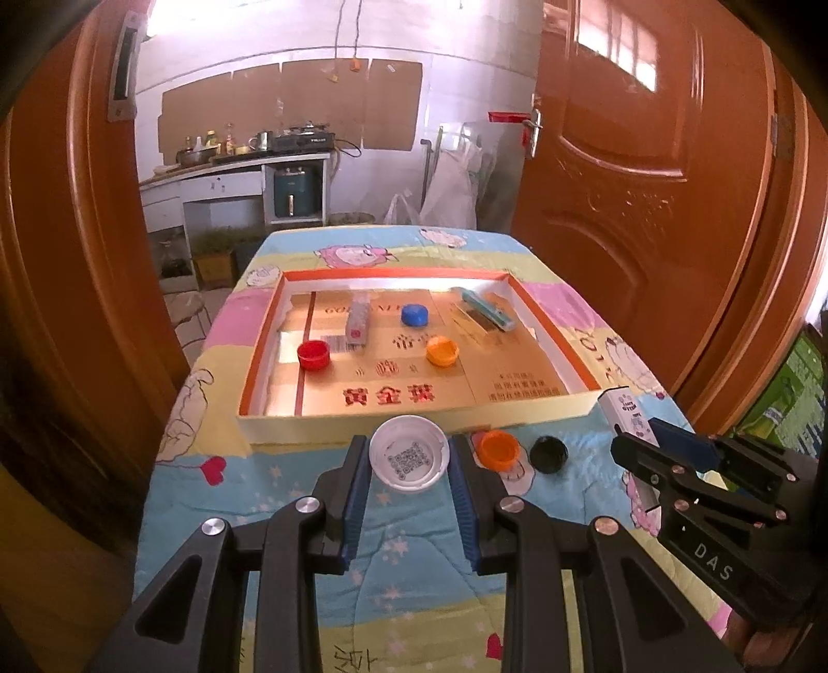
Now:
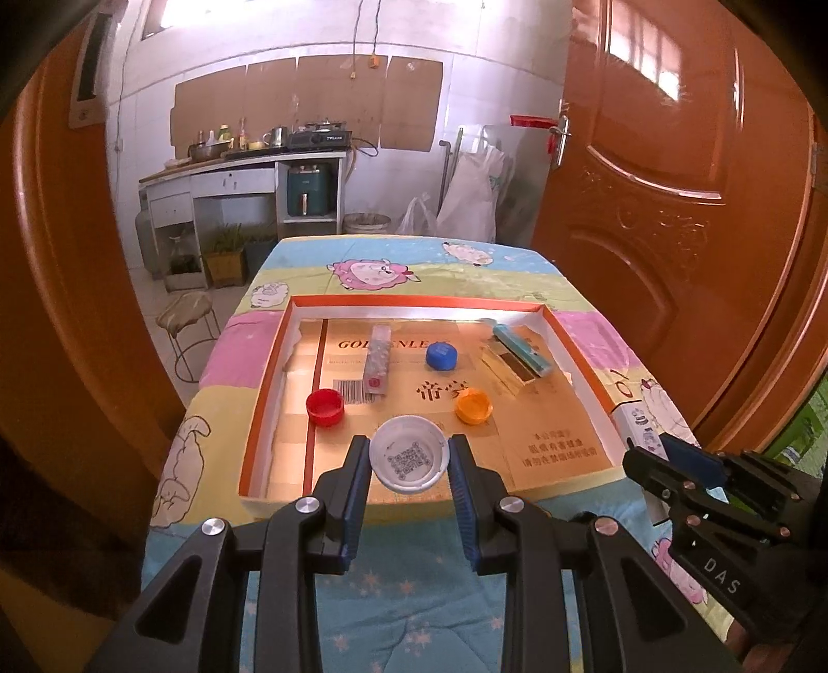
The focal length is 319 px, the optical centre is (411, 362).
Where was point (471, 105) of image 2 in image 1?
[450, 103]
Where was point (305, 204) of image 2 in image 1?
[292, 205]
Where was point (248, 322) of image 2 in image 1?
[245, 297]
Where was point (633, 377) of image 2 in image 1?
[599, 336]
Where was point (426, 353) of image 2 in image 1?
[401, 313]
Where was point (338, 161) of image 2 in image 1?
[322, 162]
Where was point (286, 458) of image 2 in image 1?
[280, 396]
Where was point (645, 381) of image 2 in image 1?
[610, 339]
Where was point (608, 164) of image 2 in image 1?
[578, 152]
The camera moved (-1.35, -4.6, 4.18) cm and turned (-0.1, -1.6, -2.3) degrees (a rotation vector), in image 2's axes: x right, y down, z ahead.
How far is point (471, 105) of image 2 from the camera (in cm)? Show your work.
Same point in image 1: (450, 103)
Lens distortion: too large to triangulate
Depth by eye ~ 151.2 cm
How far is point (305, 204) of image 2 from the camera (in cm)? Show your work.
Same point in image 1: (292, 205)
Lens distortion: too large to triangulate
Depth by eye ~ 147.3 cm
